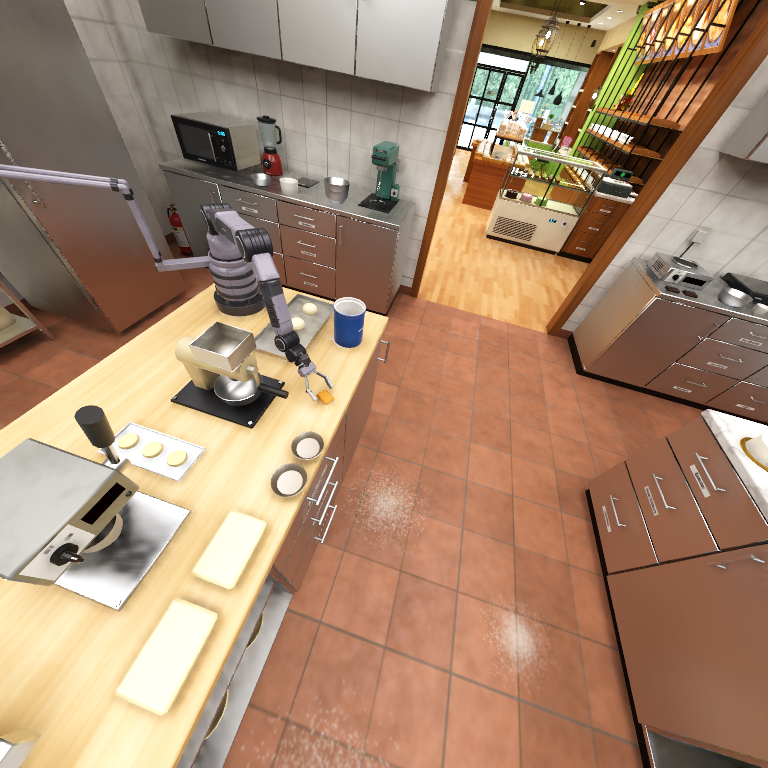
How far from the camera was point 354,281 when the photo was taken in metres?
2.560

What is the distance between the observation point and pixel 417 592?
4.557 ft

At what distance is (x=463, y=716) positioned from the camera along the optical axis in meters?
1.140

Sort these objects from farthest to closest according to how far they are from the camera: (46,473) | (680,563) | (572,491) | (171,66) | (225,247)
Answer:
(171,66)
(572,491)
(680,563)
(225,247)
(46,473)

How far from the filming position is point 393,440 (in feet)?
6.339

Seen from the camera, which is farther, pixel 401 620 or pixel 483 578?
pixel 483 578

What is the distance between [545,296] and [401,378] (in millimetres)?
2566

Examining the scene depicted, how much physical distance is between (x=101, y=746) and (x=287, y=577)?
0.487 m

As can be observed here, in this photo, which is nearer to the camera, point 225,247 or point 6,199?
point 225,247

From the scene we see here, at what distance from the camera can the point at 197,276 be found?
2.877 m

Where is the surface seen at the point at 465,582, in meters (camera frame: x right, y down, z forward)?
(0.418, 1.018, 1.444)

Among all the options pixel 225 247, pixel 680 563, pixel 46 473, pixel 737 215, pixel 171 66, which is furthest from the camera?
pixel 171 66

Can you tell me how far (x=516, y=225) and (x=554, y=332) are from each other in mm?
2437

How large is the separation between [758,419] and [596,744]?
2.961m

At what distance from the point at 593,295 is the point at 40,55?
3.997m

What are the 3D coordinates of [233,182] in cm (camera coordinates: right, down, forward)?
(-119.6, -160.2, 223.9)

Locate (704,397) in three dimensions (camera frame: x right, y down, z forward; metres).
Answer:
(2.754, 0.116, 2.420)

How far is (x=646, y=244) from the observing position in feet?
7.518

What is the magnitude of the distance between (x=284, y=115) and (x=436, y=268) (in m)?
2.173

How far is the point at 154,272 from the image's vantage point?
90.47 inches

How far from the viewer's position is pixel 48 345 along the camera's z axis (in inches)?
81.17

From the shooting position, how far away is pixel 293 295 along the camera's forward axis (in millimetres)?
1344

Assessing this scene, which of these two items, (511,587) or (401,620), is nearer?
(401,620)
